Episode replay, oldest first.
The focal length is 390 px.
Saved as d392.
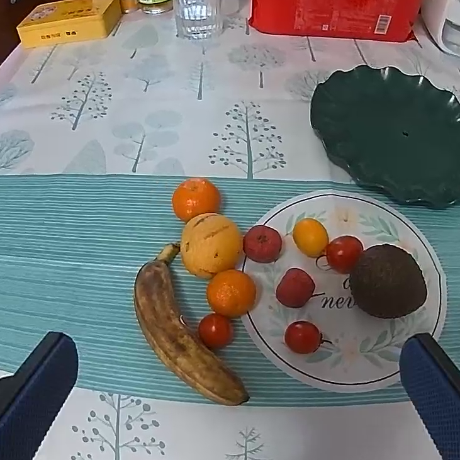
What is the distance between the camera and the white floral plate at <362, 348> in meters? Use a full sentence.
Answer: The camera is separated from the white floral plate at <362, 348> by 0.304m.
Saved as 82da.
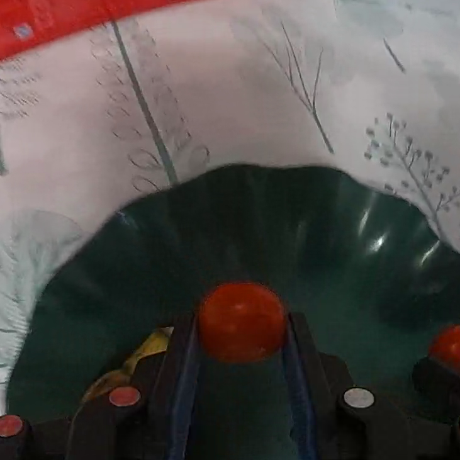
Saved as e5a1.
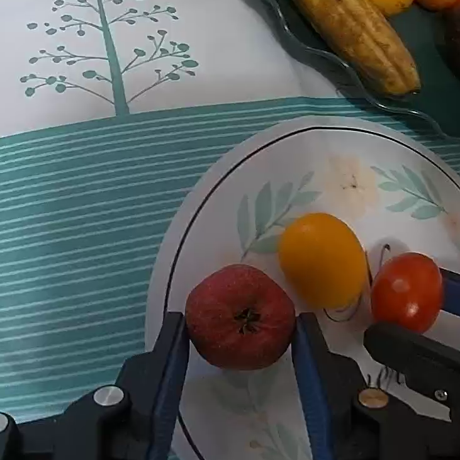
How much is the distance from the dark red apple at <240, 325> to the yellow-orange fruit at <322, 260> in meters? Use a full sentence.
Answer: The distance of the dark red apple at <240, 325> from the yellow-orange fruit at <322, 260> is about 0.039m.
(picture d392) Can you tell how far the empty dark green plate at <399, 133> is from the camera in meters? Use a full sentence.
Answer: The picture puts the empty dark green plate at <399, 133> at a depth of 0.436m.
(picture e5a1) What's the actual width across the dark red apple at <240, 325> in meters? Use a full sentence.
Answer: From the image, the width of the dark red apple at <240, 325> is estimated at 0.032m.
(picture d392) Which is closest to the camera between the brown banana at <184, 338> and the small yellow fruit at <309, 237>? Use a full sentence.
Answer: Of the brown banana at <184, 338> and the small yellow fruit at <309, 237>, the lower depth value goes to the brown banana.
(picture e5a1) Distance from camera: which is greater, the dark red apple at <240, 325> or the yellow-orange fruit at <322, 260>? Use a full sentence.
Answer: Ranking the dark red apple at <240, 325> and the yellow-orange fruit at <322, 260> by depth, the farther comes out as the yellow-orange fruit.
